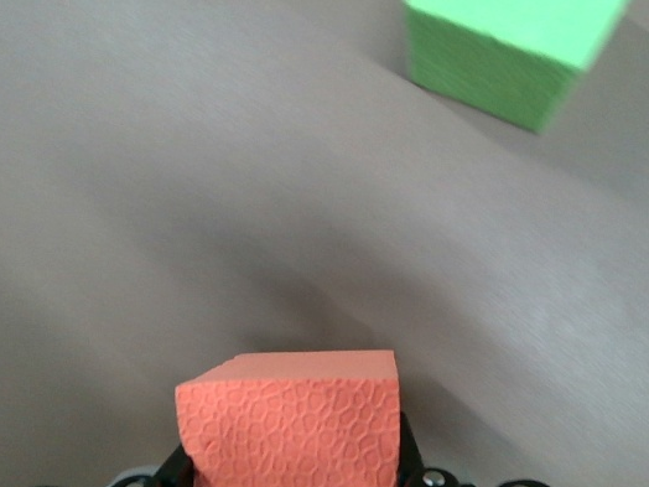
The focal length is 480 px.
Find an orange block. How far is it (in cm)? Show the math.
Pixel: (291, 434)
Edge pixels: (191, 457), (398, 452)
Size in the image = sqrt((398 - 191)^2 + (457 - 452)^2) = 207 px
True size ≈ 5.6 cm
Distance from the camera = focal length * true size / size in the image = 480 * 5.6 / 207 = 13.0 cm
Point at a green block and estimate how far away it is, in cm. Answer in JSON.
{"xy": [507, 34], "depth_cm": 14.6}
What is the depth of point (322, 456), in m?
0.12
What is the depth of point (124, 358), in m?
0.23
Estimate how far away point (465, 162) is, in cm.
20.1
